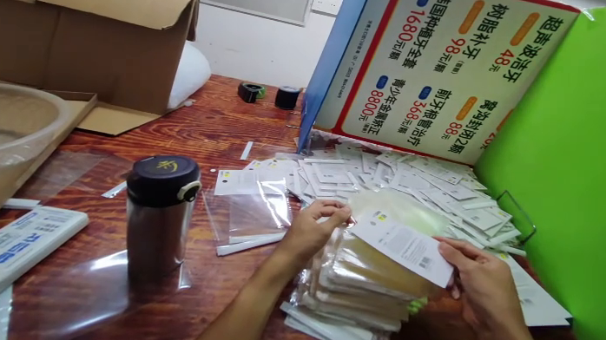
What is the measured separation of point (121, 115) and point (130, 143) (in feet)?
0.596

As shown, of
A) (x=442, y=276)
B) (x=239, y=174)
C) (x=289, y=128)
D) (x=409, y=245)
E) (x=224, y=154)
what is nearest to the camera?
(x=442, y=276)

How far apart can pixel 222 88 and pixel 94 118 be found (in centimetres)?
53.0

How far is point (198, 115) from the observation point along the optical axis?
0.858 m

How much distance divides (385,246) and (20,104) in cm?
74.3

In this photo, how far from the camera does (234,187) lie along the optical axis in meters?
0.585

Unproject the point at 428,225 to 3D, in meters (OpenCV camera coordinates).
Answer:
(0.206, 0.117, 0.474)

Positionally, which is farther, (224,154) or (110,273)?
(224,154)

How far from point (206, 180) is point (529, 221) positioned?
26.68 inches

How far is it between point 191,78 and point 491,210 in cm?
95.2

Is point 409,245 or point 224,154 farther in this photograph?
point 224,154

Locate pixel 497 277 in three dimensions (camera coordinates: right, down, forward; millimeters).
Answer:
(215, 153, 332)

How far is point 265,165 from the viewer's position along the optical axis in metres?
0.671

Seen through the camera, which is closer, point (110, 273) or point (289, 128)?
point (110, 273)

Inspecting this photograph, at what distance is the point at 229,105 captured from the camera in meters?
0.986

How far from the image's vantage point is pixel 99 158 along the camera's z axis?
601 mm

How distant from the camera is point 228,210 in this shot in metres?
0.539

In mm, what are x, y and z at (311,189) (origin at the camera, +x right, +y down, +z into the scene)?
(19, 49, 599)

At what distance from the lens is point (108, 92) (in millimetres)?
795

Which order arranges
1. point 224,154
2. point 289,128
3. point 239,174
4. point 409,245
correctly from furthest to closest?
point 289,128
point 224,154
point 239,174
point 409,245

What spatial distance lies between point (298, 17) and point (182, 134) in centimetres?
156.9

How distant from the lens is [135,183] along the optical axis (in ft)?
0.957

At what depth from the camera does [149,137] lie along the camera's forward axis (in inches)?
27.52
